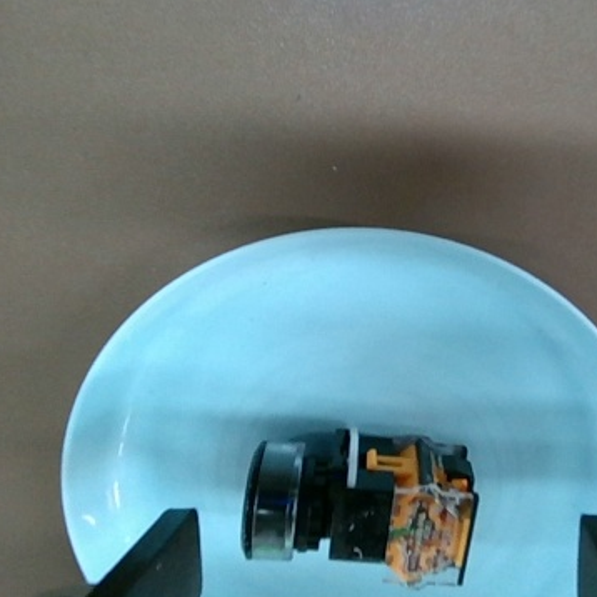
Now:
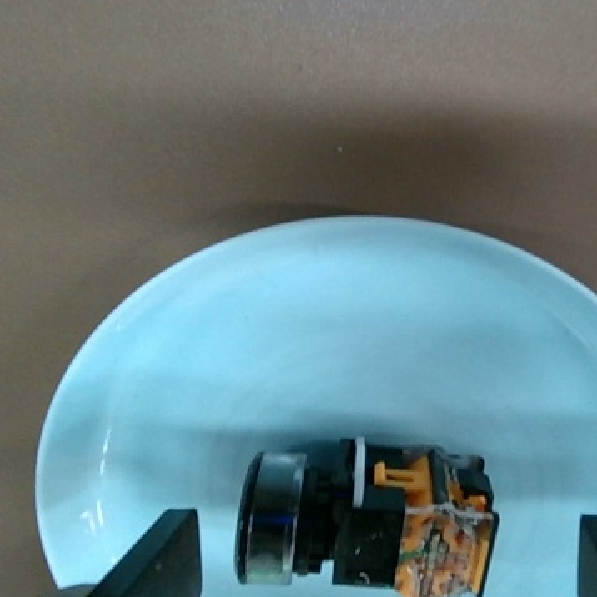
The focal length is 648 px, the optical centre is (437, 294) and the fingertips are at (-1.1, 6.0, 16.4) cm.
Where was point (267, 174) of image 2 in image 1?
[269, 190]
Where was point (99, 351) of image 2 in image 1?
[118, 350]
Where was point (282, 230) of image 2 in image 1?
[282, 241]
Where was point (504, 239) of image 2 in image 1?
[482, 248]
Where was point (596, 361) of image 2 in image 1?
[568, 358]
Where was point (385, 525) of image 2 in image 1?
[376, 504]
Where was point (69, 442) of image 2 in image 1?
[91, 434]
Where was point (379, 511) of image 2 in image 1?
[371, 491]
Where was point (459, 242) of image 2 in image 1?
[442, 251]
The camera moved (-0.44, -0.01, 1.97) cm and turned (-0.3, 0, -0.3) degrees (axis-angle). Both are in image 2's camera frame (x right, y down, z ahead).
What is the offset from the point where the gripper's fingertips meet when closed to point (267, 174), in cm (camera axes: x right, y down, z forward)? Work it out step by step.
In image 1: (269, 190)
Lens distortion: small
With the camera's turn undone = (269, 190) rotated by (0.3, 0, 0.3) degrees = (269, 186)
Disparity in y = 186 - 174 = 12 px
Pixels from centre = 186 - 294 = -108 px
Depth = (focal length * move down - pixels from centre * move ahead) / disparity = (648 * (-0.01) - (-108) * 1.97) / 12 = (-6.48 - (-212.76)) / 12 = 206.28 / 12 = 17.2 cm
Right of the camera = (x - centre x) * depth / focal length = (267 - 437) * 17.2 / 648 = -4.5 cm
Down from the camera = (y - centre y) * depth / focal length = (174 - 294) * 17.2 / 648 = -3.2 cm
Offset = (right, down, depth) - fingertips = (-4.5, -3.2, 17.2) - (-1.1, 6.0, 16.4) = (-3.4, -9.2, 0.8) cm
Would closing now pinch that exact spot? no
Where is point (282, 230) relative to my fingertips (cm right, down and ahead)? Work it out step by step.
In image 1: (282, 241)
Lens distortion: small
With the camera's turn undone = (282, 241) rotated by (0.3, 0, 0.3) degrees = (282, 237)
Disparity in y = 237 - 230 = 7 px, too small to triangulate
Depth ~ 15.2 cm
Right of the camera = (x - centre x) * depth / focal length = (282 - 437) * 15.2 / 648 = -3.6 cm
Down from the camera = (y - centre y) * depth / focal length = (230 - 294) * 15.2 / 648 = -1.5 cm
Offset = (right, down, depth) - fingertips = (-3.6, -1.5, 15.2) - (-1.1, 6.0, 16.4) = (-2.5, -7.5, -1.2) cm
Would closing now pinch that exact spot? no
